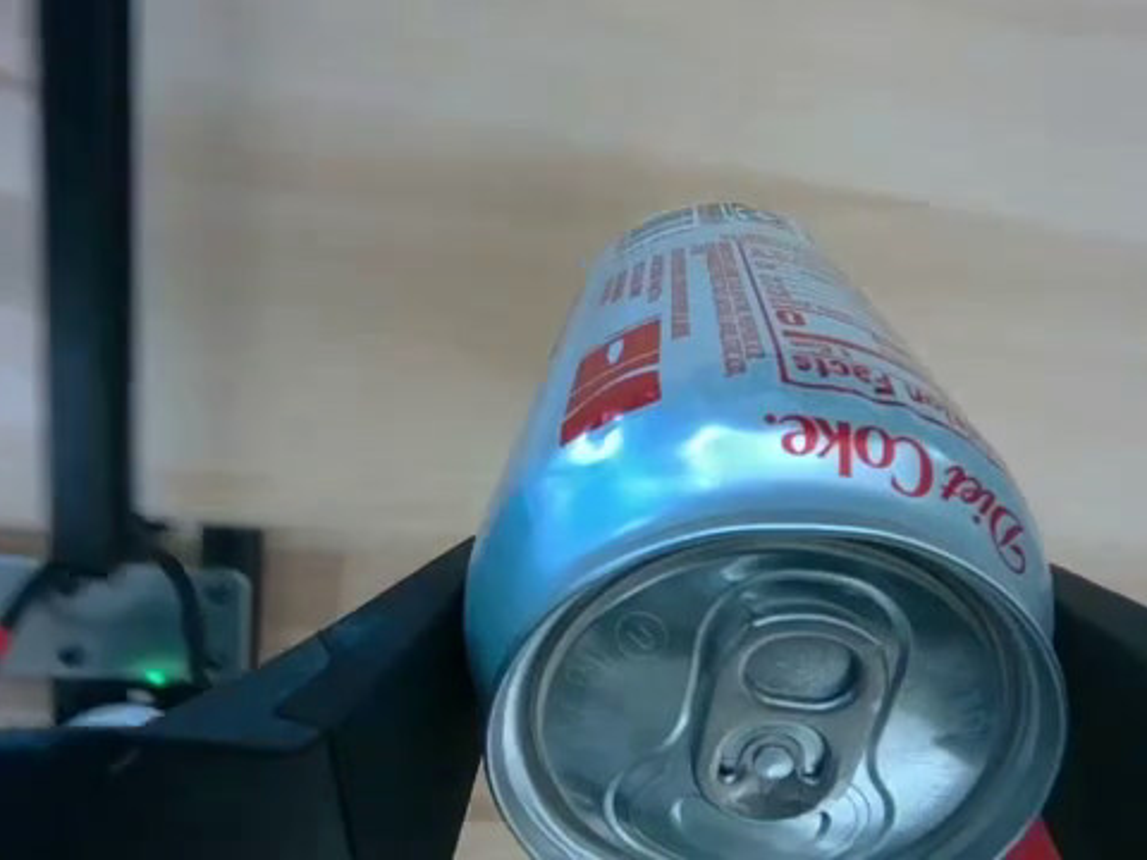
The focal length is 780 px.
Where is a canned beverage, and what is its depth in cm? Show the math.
Pixel: (765, 667)
Edge pixels: (481, 530), (1035, 530)
Size in the image = 1035 - 481 = 554 px
True size ~ 5.6 cm
Depth = focal length * true size / size in the image = 780 * 5.6 / 554 = 7.9 cm
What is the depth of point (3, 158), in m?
0.294
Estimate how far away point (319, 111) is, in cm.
18.1
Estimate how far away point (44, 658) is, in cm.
31.9
